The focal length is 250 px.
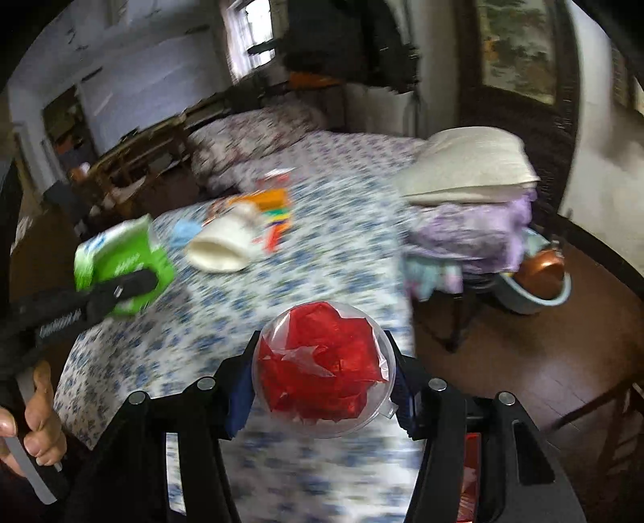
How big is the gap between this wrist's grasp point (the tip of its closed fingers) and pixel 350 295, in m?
0.116

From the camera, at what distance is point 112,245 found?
12.4 cm

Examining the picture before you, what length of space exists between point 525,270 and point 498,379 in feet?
1.163

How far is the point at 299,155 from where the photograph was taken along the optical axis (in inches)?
47.28

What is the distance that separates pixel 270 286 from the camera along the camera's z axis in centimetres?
26.7

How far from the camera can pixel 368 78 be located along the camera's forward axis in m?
0.889

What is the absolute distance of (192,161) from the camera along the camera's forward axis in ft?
4.426

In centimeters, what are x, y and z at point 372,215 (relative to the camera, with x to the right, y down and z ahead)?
(6.8, -8.2, 32.9)

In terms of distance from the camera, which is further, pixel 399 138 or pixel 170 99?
pixel 170 99

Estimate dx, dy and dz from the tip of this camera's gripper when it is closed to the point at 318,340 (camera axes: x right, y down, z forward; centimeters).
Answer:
(-0.3, -1.1, -3.5)

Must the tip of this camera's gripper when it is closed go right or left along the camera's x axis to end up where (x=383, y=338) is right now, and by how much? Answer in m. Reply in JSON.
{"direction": "right", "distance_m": 0.024}

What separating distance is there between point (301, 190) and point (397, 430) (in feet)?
1.287

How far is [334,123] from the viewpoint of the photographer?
1.639 meters

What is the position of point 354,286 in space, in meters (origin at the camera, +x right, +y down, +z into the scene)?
(0.031, 0.012, 0.248)

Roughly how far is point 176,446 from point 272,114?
1.643 metres

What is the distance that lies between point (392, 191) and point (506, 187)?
24.5 cm

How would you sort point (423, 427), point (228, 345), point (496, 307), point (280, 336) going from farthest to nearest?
1. point (496, 307)
2. point (228, 345)
3. point (280, 336)
4. point (423, 427)

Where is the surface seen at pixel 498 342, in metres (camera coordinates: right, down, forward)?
(0.582, 0.224, 0.651)

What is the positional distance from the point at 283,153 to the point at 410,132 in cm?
70.9

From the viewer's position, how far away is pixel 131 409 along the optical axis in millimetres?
53

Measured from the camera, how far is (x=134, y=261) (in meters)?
0.134

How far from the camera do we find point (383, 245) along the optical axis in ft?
0.939

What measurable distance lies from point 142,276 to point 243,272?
15.8 cm

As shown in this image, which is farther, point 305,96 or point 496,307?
point 305,96

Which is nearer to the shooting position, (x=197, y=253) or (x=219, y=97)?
(x=197, y=253)

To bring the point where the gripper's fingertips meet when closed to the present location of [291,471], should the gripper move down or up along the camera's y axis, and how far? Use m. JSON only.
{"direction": "down", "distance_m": 0.105}

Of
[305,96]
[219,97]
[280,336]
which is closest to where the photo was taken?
[280,336]
